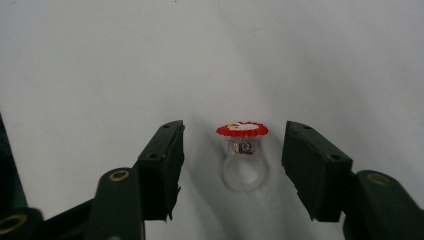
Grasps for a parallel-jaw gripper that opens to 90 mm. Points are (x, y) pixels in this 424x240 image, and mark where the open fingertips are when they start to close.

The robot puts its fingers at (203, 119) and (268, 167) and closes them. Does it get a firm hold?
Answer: Yes

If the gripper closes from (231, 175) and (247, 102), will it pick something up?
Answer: Yes

